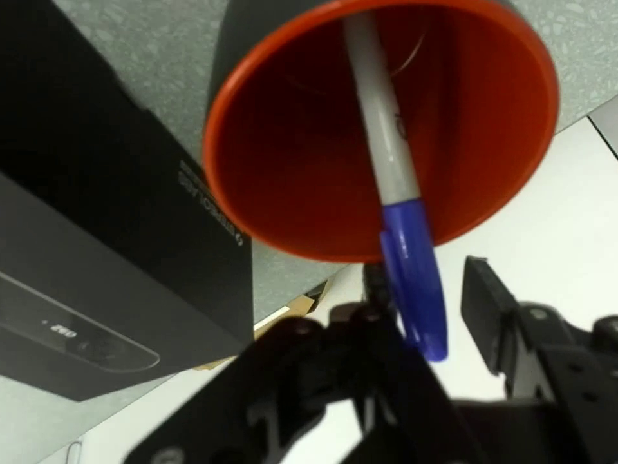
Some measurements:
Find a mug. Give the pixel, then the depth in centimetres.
(304,142), 17.3 cm
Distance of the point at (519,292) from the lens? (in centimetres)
52.5 cm
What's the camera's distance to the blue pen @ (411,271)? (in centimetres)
13.5 cm
